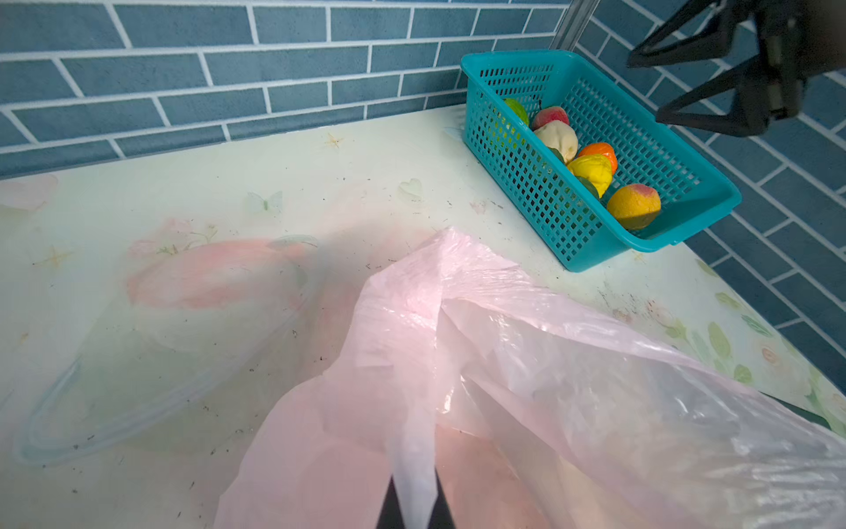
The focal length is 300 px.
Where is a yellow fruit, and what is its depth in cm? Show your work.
Location: (636, 203)
Endpoints: (620, 189), (651, 221)
Apparent size = √((651 - 620)² + (221 - 189)²) = 45 px
True size ≈ 6.3 cm
Depth = focal length · true size / apparent size = 300 · 6.3 / 45 = 42.0 cm
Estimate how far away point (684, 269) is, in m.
0.468
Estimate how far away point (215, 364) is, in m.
0.267
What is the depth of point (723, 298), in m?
0.454
